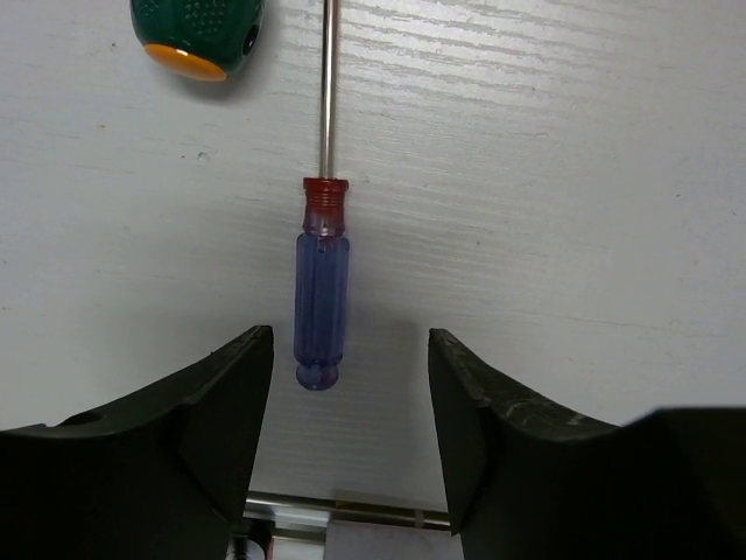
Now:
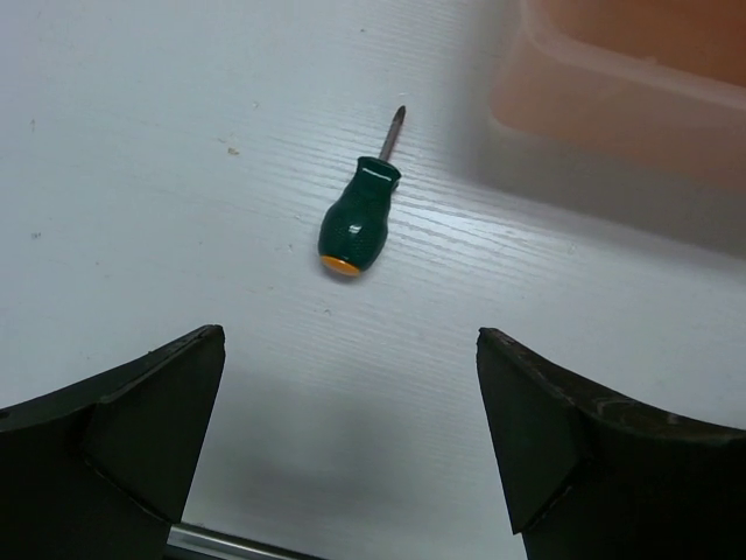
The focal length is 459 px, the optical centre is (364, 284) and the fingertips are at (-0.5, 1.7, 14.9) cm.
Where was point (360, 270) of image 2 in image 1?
[224, 65]
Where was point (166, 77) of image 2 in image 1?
out of view
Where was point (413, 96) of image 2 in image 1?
out of view
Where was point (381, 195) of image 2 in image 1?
out of view
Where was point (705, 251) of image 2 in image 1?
out of view
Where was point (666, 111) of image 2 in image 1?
out of view
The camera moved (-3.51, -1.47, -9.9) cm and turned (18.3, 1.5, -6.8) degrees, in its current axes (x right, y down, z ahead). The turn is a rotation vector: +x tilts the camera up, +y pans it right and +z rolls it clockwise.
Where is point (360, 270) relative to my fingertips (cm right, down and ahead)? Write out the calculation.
In image 1: (224, 65)
Lens distortion: small
Without the rotation = (224, 65) rotated by (-18.3, -1.5, 6.8) degrees = (241, 211)
Disparity in x = 241 - 360 = -119 px
Pixels from centre = 241 - 364 = -123 px
Depth = (focal length * move right - pixels from centre * move ahead) / disparity = (459 * (-3.51) - (-123) * (-9.9)) / (-119) = (-1611.09 - 1217.7) / (-119) = -2828.79 / (-119) = 23.8 cm
Right of the camera = (x - centre x) * depth / focal length = (360 - 364) * 23.8 / 459 = -0.2 cm
Down from the camera = (y - centre y) * depth / focal length = (270 - 284) * 23.8 / 459 = -0.7 cm
From the fingertips = (right, down, depth) - fingertips = (-0.2, -0.7, 23.8) - (-0.5, 1.7, 14.9) = (0.3, -2.4, 8.9) cm
Between the fingers? no
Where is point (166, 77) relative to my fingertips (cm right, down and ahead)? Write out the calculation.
In image 1: out of view, so can't triangulate
Depth by eye ~ 25.9 cm
Right of the camera ~ -11.3 cm
Down from the camera ~ -11.8 cm
From the fingertips = (right, down, depth) - fingertips = (-11.3, -11.8, 25.9) - (-0.5, 1.7, 14.9) = (-10.8, -13.5, 11.0) cm
Between the fingers? no
